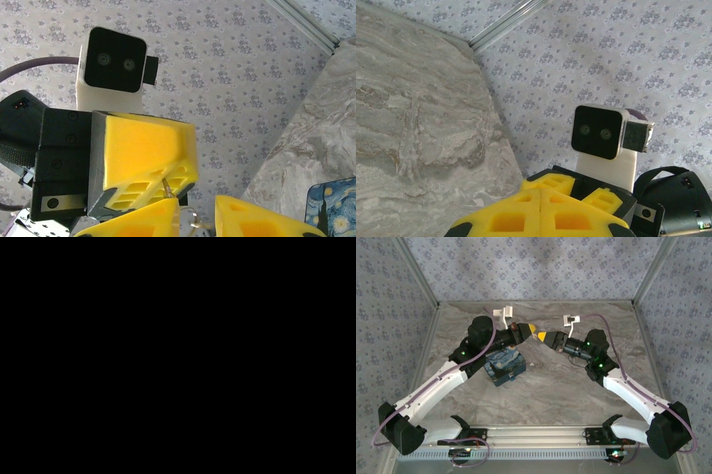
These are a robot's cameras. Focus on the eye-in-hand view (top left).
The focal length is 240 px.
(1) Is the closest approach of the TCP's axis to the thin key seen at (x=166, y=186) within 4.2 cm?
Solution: yes
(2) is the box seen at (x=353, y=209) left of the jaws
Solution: no
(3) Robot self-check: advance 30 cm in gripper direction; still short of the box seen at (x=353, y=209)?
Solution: no
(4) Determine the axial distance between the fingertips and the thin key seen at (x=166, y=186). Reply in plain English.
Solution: The remaining forward travel before the fingers are even with the thin key seen at (x=166, y=186) is 22 mm.
